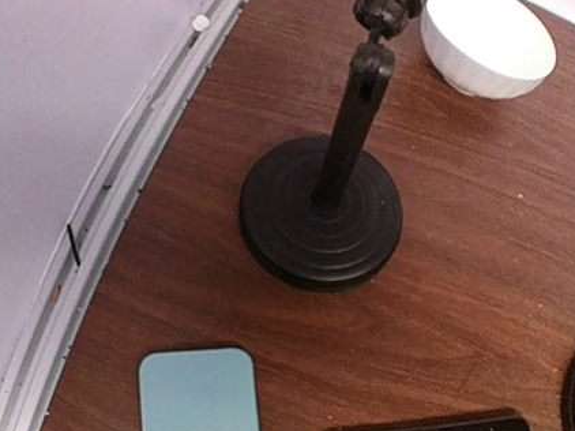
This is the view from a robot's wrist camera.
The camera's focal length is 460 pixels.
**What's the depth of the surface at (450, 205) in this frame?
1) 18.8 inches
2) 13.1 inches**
2) 13.1 inches

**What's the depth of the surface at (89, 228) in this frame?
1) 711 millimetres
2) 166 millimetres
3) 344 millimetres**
3) 344 millimetres

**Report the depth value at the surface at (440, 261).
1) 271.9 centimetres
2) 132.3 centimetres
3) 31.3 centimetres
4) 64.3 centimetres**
3) 31.3 centimetres

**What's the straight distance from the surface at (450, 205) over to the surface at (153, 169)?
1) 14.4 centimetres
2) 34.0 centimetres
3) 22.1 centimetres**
3) 22.1 centimetres

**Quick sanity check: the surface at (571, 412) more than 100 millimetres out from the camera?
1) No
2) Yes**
2) Yes

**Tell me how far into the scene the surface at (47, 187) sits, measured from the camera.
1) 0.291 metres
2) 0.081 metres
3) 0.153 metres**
1) 0.291 metres

